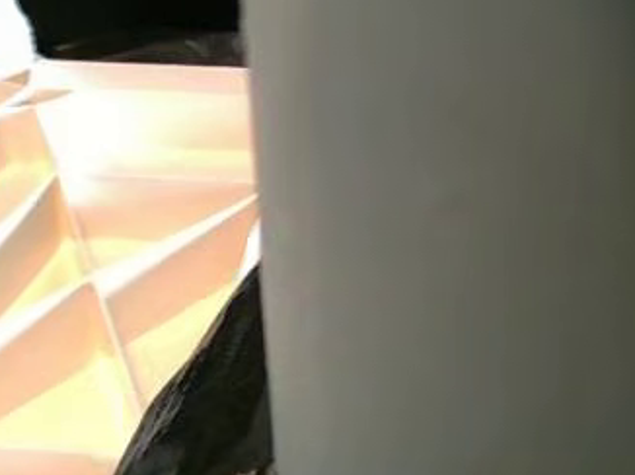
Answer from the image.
How far away from the viewer does pixel (x=493, y=320) sit? A rough figure will do. Spell it out.
Answer: five centimetres
Give me the range from the camera to pixel (x=522, y=314). A rough figure will do. Spell it out.
Answer: five centimetres
From where this photo was taken, how far away is pixel (x=78, y=357)? A rough figure will do. Spell it out.
Answer: thirty centimetres
Depth check: is pixel (x=408, y=174) in front of pixel (x=43, y=285) from the camera's point of view? True or false?
Answer: true
camera to pixel (x=598, y=433) distance pls
A rough figure will do. Spell it out.
Answer: five centimetres
